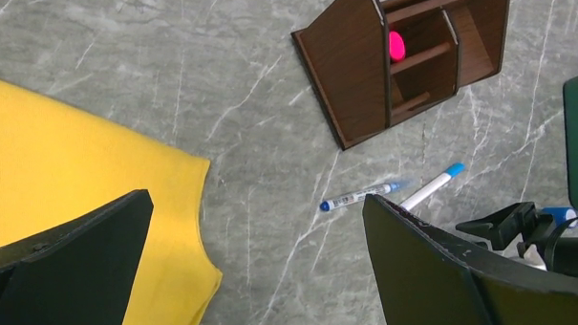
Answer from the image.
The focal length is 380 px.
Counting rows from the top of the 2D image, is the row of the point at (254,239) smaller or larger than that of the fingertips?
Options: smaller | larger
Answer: larger
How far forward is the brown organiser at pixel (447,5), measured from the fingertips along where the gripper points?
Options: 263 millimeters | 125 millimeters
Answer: 263 millimeters
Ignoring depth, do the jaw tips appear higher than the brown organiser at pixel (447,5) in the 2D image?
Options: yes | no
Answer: no
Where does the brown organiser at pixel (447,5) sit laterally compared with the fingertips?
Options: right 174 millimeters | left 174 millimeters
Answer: right 174 millimeters
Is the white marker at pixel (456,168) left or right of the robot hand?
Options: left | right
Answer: right
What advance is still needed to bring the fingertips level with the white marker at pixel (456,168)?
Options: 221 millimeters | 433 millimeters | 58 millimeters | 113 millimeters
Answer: 221 millimeters
